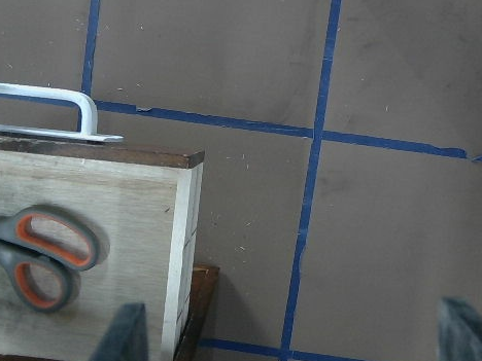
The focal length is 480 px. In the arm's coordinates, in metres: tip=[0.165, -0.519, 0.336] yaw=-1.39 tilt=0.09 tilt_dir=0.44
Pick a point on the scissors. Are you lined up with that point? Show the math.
Scissors: at (41, 246)
Where the gripper would land: (275, 189)
Error right in the picture ≈ -0.159 m
Error up in the picture ≈ -0.014 m
Picture right, in the arm's axes = (cos(yaw), sin(yaw)) = (cos(-1.39), sin(-1.39)) = (0.180, -0.984)
Picture up, in the arm's axes = (-sin(yaw), cos(yaw)) = (0.984, 0.180)
Move = error right · picture right + error up · picture up = -0.159 · (0.180, -0.984) + (-0.014) · (0.984, 0.180) = (-0.042, 0.154) m
Target = tip + move = (0.165, -0.519) + (-0.042, 0.154) = (0.123, -0.365) m
Distance to move = √((-0.042)² + 0.154²) = 0.160 m
Lined up (within 0.02 m)? 0.160 ≥ 0.02, so no
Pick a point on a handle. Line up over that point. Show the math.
Handle: at (48, 292)
Where the gripper would land: (275, 189)
Error right in the picture ≈ -0.159 m
Error up in the picture ≈ -0.048 m
Picture right, in the arm's axes = (cos(yaw), sin(yaw)) = (cos(-1.39), sin(-1.39)) = (0.180, -0.984)
Picture up, in the arm's axes = (-sin(yaw), cos(yaw)) = (0.984, 0.180)
Move = error right · picture right + error up · picture up = -0.159 · (0.180, -0.984) + (-0.048) · (0.984, 0.180) = (-0.076, 0.148) m
Target = tip + move = (0.165, -0.519) + (-0.076, 0.148) = (0.089, -0.371) m
Distance to move = √((-0.076)² + 0.148²) = 0.166 m
Lined up before moving (within 0.02 m)? 0.166 ≥ 0.02, so no
